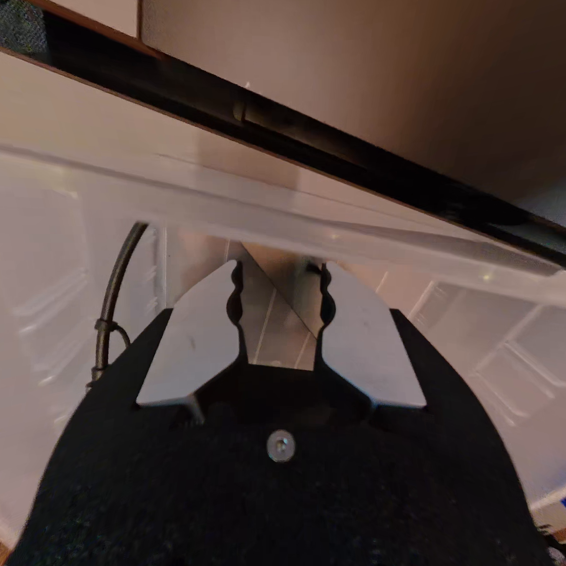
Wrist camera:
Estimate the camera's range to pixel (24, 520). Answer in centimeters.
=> 8.6 cm
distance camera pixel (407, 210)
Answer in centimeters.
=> 13.5 cm
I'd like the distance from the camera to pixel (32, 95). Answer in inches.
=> 3.9 in
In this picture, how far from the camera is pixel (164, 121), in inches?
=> 4.2 in
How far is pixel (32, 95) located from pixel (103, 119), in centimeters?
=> 2.7 cm
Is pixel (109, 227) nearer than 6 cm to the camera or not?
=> no
